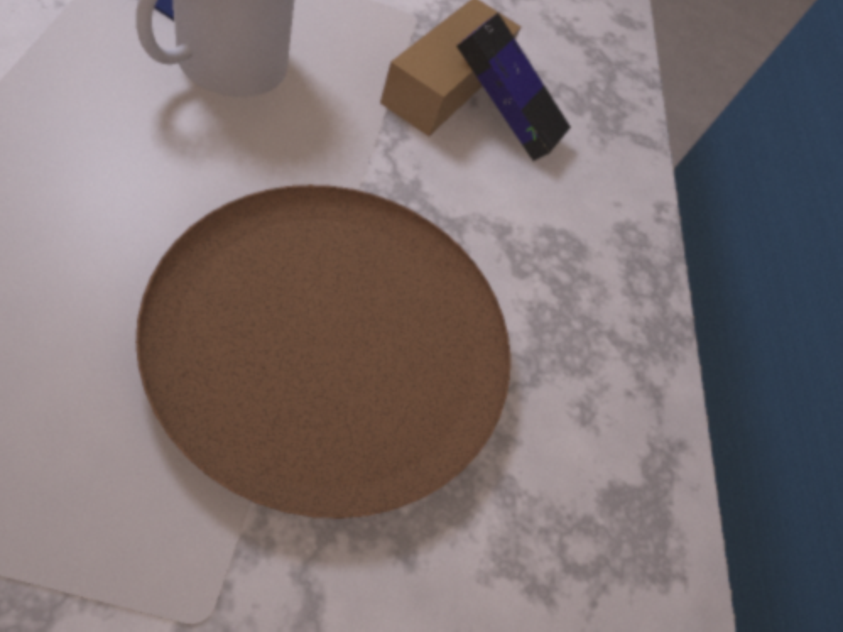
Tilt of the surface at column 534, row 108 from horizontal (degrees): 28
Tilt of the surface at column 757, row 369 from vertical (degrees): 0
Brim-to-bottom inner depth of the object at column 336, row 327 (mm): 13
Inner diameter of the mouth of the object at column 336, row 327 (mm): 219
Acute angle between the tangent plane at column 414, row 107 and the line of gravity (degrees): 0
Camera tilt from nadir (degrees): 34
